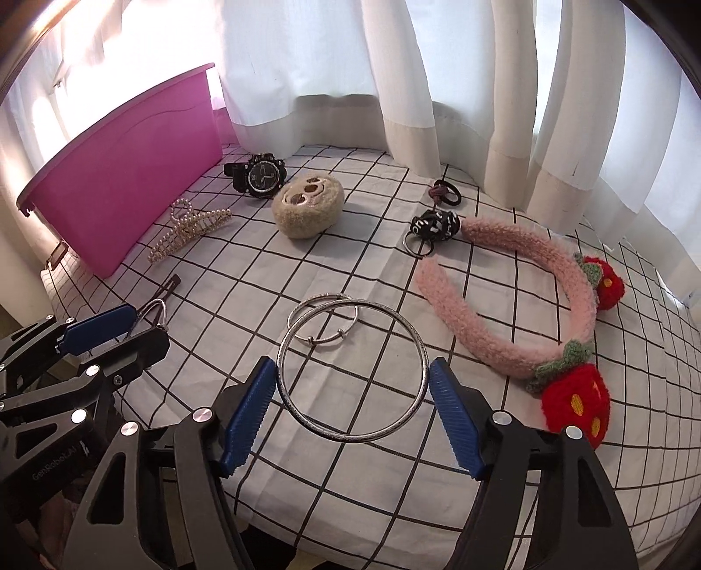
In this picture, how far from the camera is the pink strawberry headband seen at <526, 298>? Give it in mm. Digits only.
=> 200
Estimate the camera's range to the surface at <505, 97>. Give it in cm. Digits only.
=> 17.0
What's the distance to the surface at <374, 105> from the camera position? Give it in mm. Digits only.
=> 307
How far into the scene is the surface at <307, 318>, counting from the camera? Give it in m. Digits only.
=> 0.139
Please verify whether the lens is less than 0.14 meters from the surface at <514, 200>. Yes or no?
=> No.
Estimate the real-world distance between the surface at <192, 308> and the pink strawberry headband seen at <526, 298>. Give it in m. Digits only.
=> 0.300
